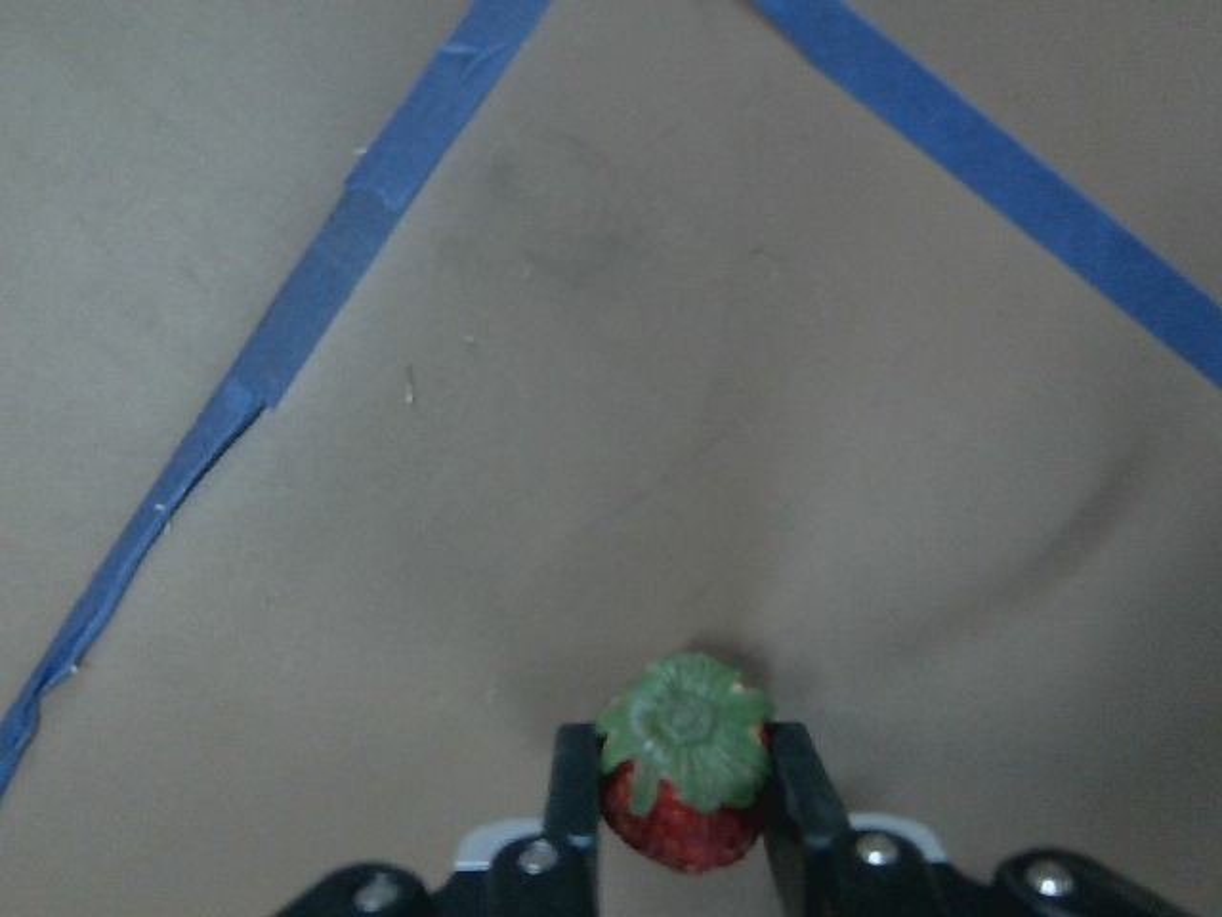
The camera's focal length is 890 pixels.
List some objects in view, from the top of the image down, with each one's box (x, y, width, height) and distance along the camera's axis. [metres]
blue tape: [756, 0, 466, 386]; 0.141 m
blue tape: [0, 0, 550, 795]; 0.144 m

